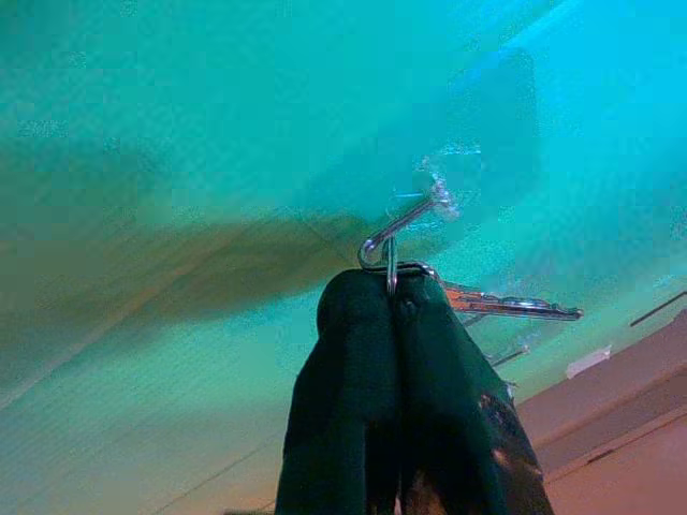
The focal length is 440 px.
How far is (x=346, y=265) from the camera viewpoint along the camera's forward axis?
109 millimetres

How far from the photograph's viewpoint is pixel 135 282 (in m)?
0.089

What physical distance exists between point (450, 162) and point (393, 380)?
5.0cm

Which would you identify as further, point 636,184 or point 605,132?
point 636,184

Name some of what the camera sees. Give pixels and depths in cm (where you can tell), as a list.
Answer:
- key ring [391,267]
- hook [403,223]: 10.2 cm

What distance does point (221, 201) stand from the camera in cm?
8.0

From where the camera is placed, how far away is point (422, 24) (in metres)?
0.068

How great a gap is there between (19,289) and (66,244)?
0.014m

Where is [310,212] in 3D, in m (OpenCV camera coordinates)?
(-0.007, -0.009, 0.090)

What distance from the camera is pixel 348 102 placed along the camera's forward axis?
0.074m

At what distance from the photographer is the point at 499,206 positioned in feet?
0.368

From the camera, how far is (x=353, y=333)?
7.4 cm

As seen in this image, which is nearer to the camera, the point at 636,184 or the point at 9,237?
the point at 9,237

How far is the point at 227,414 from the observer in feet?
0.544

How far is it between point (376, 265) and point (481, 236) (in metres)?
0.035

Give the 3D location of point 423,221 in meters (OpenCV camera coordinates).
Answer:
(0.018, -0.008, 0.104)

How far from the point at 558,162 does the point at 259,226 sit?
75 mm

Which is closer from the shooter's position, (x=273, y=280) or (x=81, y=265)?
(x=81, y=265)
